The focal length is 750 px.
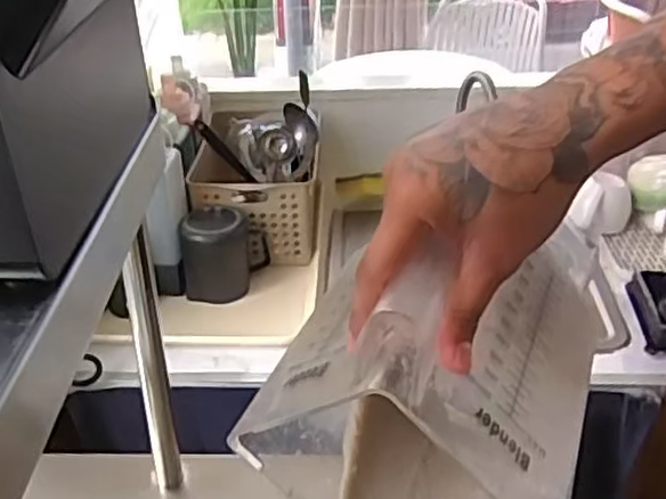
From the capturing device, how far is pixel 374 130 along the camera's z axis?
4.056ft

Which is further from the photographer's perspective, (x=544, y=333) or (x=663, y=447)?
(x=663, y=447)

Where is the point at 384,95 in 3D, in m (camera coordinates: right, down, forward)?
(0.081, -0.241, 1.195)

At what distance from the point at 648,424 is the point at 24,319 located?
2.411ft

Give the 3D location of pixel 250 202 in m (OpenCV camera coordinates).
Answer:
(-0.111, -0.063, 1.010)

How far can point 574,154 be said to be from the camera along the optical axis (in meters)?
0.341

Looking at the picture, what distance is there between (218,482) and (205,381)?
0.580ft

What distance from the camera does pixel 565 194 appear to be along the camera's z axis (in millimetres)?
344

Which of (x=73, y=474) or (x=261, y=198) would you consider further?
(x=261, y=198)

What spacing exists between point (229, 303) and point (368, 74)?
1.417m

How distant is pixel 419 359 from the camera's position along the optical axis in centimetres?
34.7

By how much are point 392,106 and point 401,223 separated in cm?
89.5

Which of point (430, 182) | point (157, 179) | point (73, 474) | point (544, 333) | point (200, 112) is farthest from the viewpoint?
point (200, 112)

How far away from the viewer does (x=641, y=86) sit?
0.345 meters

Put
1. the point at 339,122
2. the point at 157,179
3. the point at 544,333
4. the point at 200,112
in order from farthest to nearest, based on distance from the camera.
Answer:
the point at 339,122 → the point at 200,112 → the point at 157,179 → the point at 544,333

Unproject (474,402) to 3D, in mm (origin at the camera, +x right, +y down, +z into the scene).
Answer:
(69, 74, 365)

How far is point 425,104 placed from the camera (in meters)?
1.222

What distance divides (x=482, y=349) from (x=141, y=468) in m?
0.462

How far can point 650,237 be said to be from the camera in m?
1.084

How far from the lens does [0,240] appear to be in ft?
1.112

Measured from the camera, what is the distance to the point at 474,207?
0.337 metres

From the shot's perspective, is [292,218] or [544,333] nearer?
[544,333]

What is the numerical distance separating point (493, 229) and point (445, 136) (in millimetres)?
50
